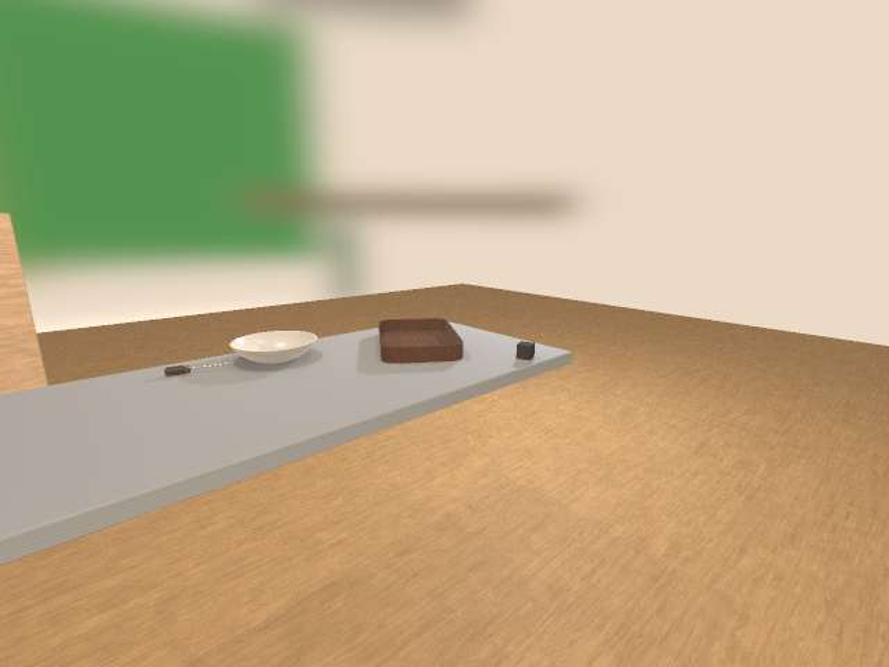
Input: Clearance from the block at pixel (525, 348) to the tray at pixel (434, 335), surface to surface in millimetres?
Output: roughly 120 mm
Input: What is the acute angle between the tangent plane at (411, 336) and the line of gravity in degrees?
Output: roughly 89°
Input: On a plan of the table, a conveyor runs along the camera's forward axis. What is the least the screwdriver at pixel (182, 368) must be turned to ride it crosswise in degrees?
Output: roughly 29°
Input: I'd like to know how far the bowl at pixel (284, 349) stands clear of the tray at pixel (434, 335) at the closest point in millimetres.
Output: roughly 142 mm
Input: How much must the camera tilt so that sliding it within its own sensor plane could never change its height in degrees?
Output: roughly 76°
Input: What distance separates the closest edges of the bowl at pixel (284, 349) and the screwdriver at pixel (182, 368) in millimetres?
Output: roughly 23 mm
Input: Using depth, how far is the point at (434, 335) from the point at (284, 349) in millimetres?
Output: roughly 414 mm
